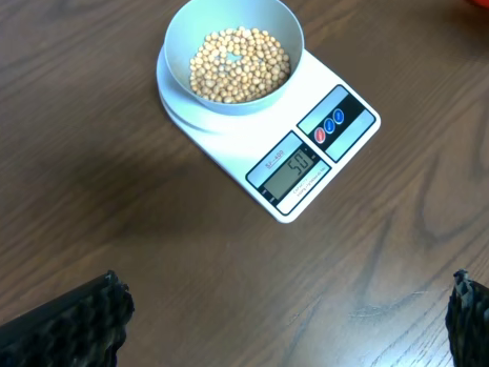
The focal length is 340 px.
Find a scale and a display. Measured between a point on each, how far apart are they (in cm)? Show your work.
Scale: at (283, 147), depth ~ 33.7 cm
Display: at (292, 170), depth ~ 33.5 cm
Offset across the image ~ 2.5 cm
Depth offset = 33.7 - 33.5 = 0.2 cm
Straight-line distance = sqrt(offset across the image**2 + depth offset**2) = sqrt(2.5**2 + 0.2**2) = 2.5 cm
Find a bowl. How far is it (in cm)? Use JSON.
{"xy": [227, 8], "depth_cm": 32.5}
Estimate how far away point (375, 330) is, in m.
0.315
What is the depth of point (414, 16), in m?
0.418
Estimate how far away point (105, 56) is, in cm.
37.9
